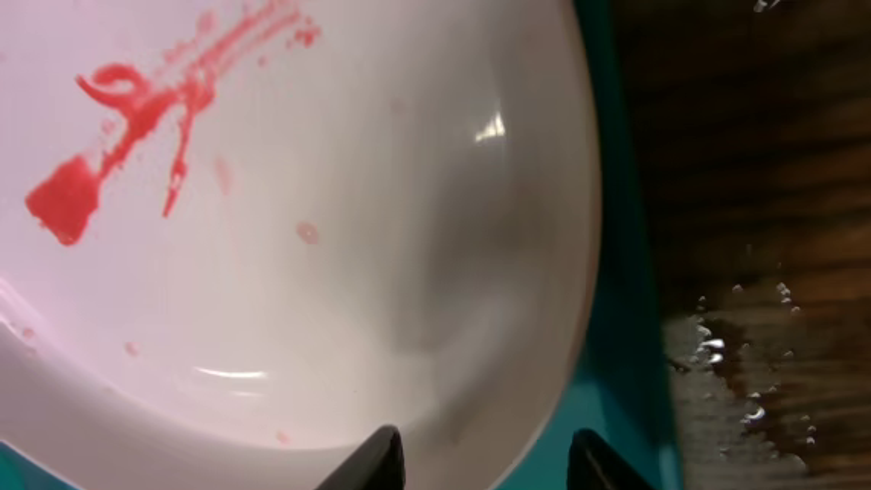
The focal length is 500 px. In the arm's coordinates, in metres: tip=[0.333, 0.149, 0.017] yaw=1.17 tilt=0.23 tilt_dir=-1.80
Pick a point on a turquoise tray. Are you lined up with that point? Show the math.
Turquoise tray: at (615, 403)
Going straight down, the gripper lands at: (502, 390)
Error right in the image: about 0.026 m
Error up in the image: about -0.002 m
Image right, in the arm's axes = (cos(yaw), sin(yaw)) = (cos(1.17), sin(1.17)) = (0.390, 0.921)
Image up, in the arm's axes = (-sin(yaw), cos(yaw)) = (-0.921, 0.390)
Move = error right * image right + error up * image up = 0.026 * (0.390, 0.921) + (-0.002) * (-0.921, 0.390) = (0.012, 0.023) m
New position = tip + move = (0.333, 0.149) + (0.012, 0.023) = (0.345, 0.172) m
Length of the move = sqrt(0.012^2 + 0.023^2) = 0.026 m
Lined up (within 0.02 m)? 0.026 >= 0.02, so no
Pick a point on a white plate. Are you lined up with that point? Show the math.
White plate: at (347, 295)
Going straight down, the gripper lands at: (502, 390)
Error right in the image: about -0.037 m
Error up in the image: about 0.018 m
Image right, in the arm's axes = (cos(yaw), sin(yaw)) = (cos(1.17), sin(1.17)) = (0.390, 0.921)
Image up, in the arm's axes = (-sin(yaw), cos(yaw)) = (-0.921, 0.390)
Move = error right * image right + error up * image up = -0.037 * (0.390, 0.921) + 0.018 * (-0.921, 0.390) = (-0.031, -0.027) m
New position = tip + move = (0.333, 0.149) + (-0.031, -0.027) = (0.302, 0.122) m
Length of the move = sqrt((-0.031)^2 + (-0.027)^2) = 0.041 m
Lined up (within 0.02 m)? 0.041 >= 0.02, so no
